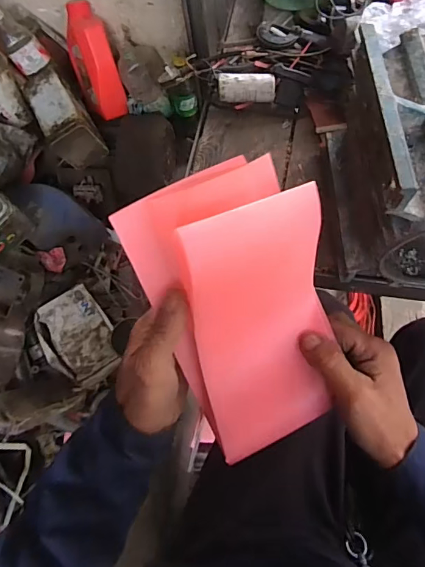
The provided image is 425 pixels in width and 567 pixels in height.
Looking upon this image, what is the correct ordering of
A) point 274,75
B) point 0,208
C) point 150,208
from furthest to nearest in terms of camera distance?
point 0,208, point 274,75, point 150,208

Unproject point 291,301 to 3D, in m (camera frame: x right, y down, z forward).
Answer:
(0.068, 0.011, 0.375)

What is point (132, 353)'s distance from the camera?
1.172 feet

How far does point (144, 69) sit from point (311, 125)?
1.474ft

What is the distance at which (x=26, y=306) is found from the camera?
0.834m

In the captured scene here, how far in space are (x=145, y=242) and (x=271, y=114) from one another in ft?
1.076

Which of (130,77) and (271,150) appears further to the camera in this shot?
(130,77)

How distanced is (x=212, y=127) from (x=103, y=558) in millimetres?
455

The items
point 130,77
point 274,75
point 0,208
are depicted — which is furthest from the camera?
point 130,77

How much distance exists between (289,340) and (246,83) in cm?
34.4

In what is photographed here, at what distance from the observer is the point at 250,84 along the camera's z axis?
535 millimetres

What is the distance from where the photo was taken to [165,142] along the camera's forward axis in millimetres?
929

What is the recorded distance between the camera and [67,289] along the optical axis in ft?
2.826

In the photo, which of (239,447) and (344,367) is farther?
(239,447)

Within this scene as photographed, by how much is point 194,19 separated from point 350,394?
733mm

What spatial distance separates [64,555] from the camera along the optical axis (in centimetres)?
36.5

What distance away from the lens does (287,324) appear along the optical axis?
0.386m

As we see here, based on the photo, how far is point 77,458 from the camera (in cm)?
38.0

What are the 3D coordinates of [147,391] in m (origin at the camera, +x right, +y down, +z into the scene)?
(-0.046, 0.072, 0.343)

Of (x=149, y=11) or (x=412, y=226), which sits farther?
(x=149, y=11)

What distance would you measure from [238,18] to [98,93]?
1.144ft

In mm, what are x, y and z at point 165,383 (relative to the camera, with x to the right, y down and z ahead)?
(-34, 70, 356)

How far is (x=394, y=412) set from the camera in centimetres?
35.8
